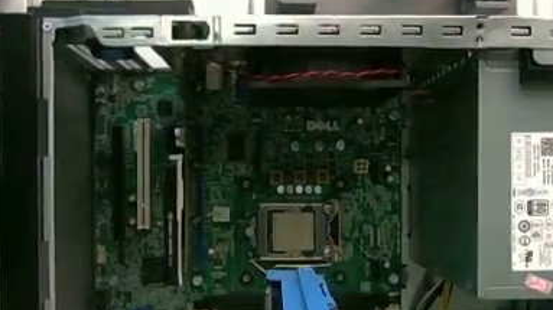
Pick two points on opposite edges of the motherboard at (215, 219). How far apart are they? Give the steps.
Physical span ≈ 24.3 cm
Opposite edges: (96, 219), (402, 219)
Span in pixels = 402 − 96 = 306 px
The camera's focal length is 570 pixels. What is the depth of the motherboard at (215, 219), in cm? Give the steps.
Depth = focal length × physical span ÷ span in pixels = 570 × 24.3 ÷ 306 = 45.3 cm
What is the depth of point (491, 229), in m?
0.318
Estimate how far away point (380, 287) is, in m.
0.459
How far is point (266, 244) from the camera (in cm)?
45.1
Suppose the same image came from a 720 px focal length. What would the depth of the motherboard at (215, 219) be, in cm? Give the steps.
Depth = focal length × physical span ÷ span in pixels = 720 × 24.3 ÷ 306 = 57.2 cm
